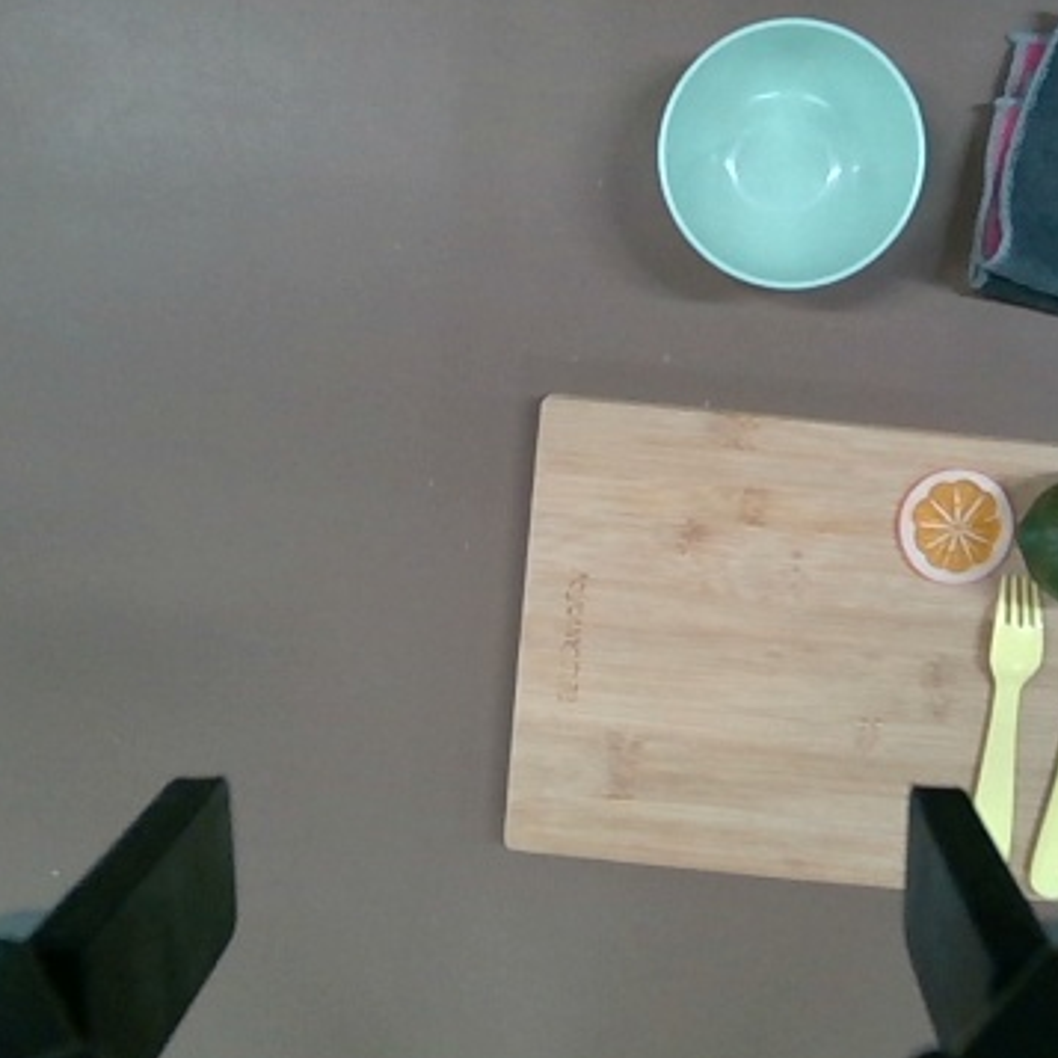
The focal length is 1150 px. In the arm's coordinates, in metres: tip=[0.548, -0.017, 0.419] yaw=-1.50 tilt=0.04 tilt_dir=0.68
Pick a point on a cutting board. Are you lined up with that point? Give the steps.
Cutting board: at (745, 680)
Spot straight below the gripper: (647, 449)
Gap right in the picture ≈ 0.048 m
Gap up in the picture ≈ -0.120 m
Picture right, in the arm's axes = (cos(yaw), sin(yaw)) = (cos(-1.50), sin(-1.50)) = (0.071, -0.997)
Picture up, in the arm's axes = (-sin(yaw), cos(yaw)) = (0.997, 0.071)
Move = gap right * picture right + gap up * picture up = 0.048 * (0.071, -0.997) + (-0.120) * (0.997, 0.071) = (-0.116, -0.056) m
Goal = tip + move = (0.548, -0.017) + (-0.116, -0.056) = (0.432, -0.073) m
Length of the move = sqrt((-0.116)^2 + (-0.056)^2) = 0.129 m
Lined up (within 0.02 m)? 0.129 >= 0.02, so no
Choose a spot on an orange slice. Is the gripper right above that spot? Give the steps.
Orange slice: at (955, 517)
Spot straight below the gripper: (647, 449)
Gap right in the picture ≈ 0.153 m
Gap up in the picture ≈ -0.035 m
Picture right, in the arm's axes = (cos(yaw), sin(yaw)) = (cos(-1.50), sin(-1.50)) = (0.071, -0.997)
Picture up, in the arm's axes = (-sin(yaw), cos(yaw)) = (0.997, 0.071)
Move = gap right * picture right + gap up * picture up = 0.153 * (0.071, -0.997) + (-0.035) * (0.997, 0.071) = (-0.024, -0.155) m
Goal = tip + move = (0.548, -0.017) + (-0.024, -0.155) = (0.524, -0.172) m
Length of the move = sqrt((-0.024)^2 + (-0.155)^2) = 0.157 m
Lined up (within 0.02 m)? 0.157 >= 0.02, so no
